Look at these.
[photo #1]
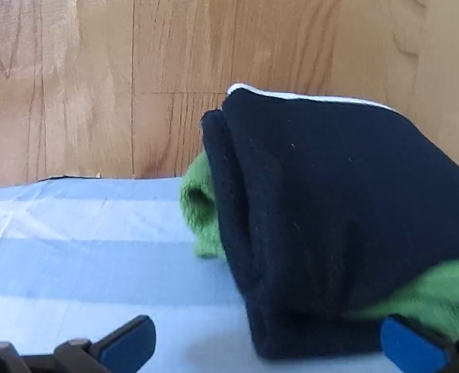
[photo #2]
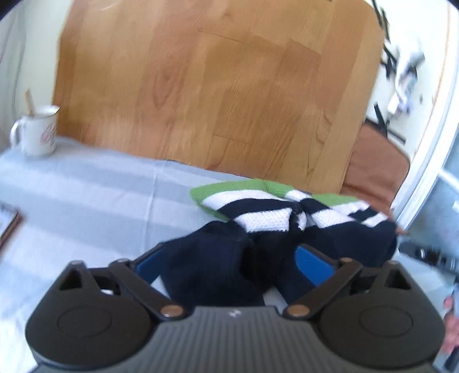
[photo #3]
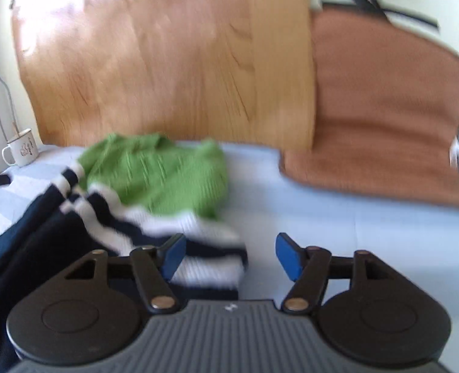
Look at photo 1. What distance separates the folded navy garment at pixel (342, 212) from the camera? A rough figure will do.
About 16 centimetres.

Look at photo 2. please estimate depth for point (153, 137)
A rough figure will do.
About 44 centimetres.

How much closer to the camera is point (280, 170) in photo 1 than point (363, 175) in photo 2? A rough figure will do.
39 centimetres.

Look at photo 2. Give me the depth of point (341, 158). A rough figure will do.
About 52 centimetres.

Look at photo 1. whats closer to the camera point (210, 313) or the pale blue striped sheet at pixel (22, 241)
Point (210, 313).

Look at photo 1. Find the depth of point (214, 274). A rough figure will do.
About 21 centimetres.

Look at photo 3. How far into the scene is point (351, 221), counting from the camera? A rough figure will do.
About 23 centimetres.

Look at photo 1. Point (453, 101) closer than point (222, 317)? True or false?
False.

